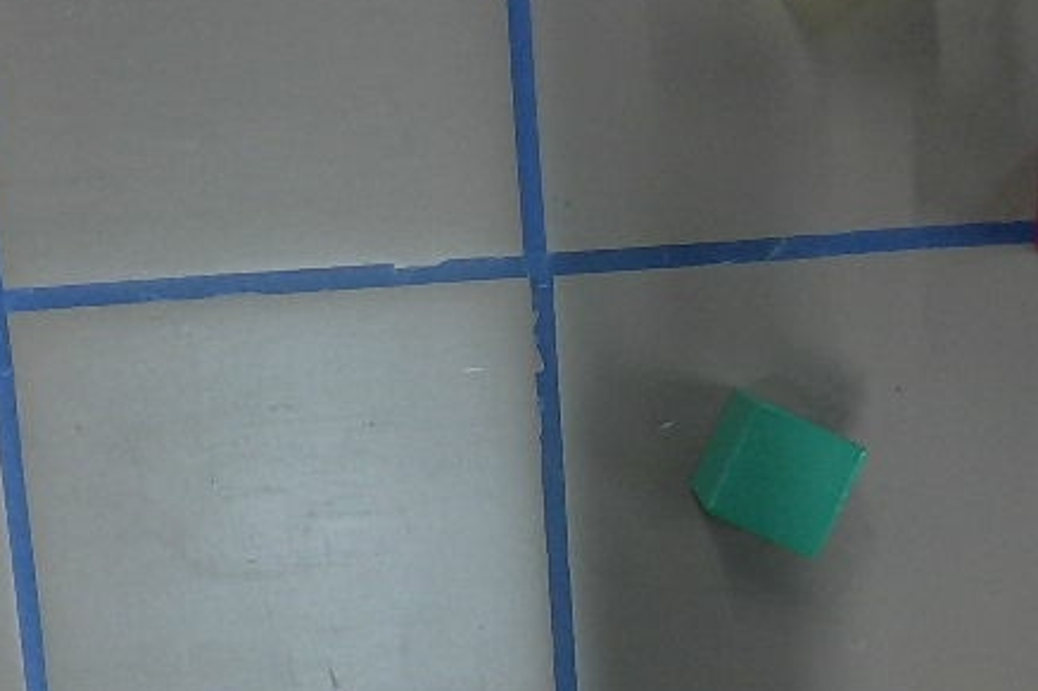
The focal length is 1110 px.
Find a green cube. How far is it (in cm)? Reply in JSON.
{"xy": [775, 476], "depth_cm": 44.1}
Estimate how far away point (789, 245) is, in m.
0.471
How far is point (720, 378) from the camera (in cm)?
48.1
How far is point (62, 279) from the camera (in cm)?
47.4
